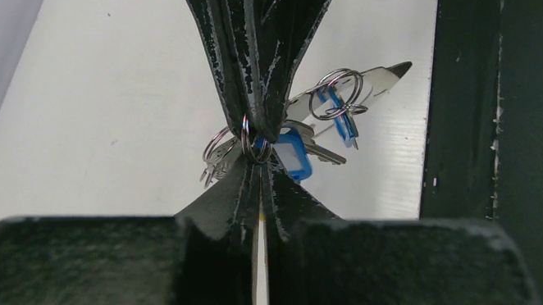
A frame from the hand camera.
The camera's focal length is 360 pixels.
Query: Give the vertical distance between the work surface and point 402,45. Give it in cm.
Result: 0.0
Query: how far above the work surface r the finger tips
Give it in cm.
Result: 25.0
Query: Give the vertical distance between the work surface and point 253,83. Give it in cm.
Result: 29.5
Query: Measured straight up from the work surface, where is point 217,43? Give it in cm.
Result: 30.4
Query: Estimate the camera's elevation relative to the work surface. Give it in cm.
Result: 38.7
